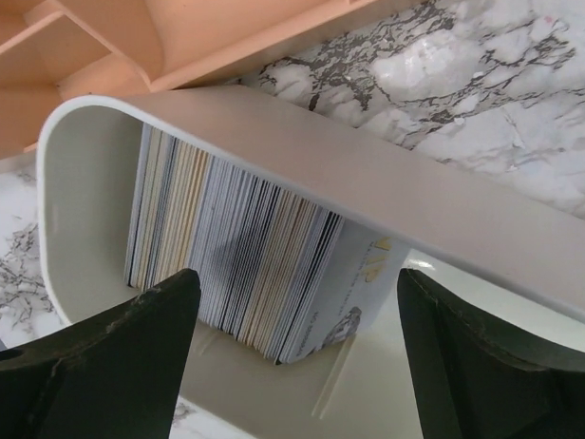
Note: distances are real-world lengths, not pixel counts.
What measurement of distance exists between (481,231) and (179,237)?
0.354ft

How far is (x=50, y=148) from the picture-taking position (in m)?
0.13

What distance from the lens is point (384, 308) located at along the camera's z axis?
0.627ft

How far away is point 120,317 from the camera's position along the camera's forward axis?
0.10m

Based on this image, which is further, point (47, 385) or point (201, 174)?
point (201, 174)

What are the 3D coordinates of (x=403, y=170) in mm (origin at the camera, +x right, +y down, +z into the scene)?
(38, -17, 139)

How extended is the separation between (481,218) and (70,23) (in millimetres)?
149

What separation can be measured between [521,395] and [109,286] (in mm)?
165

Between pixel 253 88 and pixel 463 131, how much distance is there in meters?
0.09

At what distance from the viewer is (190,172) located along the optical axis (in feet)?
0.48

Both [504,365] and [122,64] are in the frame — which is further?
[122,64]

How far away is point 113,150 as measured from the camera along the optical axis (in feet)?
0.51

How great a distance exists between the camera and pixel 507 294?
0.548ft

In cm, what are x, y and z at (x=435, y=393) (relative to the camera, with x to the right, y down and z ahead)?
(3.7, 4.5, 10.3)

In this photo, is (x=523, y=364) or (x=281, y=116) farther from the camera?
(x=281, y=116)

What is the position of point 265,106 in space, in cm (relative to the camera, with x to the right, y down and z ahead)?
(-1.0, -4.3, 16.0)

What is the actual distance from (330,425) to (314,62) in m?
0.14

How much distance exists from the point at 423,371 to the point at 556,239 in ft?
0.19

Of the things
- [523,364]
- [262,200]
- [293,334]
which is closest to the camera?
[523,364]

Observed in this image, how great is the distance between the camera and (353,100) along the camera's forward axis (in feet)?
0.55

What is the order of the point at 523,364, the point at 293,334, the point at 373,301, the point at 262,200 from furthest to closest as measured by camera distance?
the point at 373,301
the point at 293,334
the point at 262,200
the point at 523,364

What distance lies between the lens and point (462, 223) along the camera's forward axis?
11.2 centimetres

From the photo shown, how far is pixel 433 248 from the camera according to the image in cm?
9.5
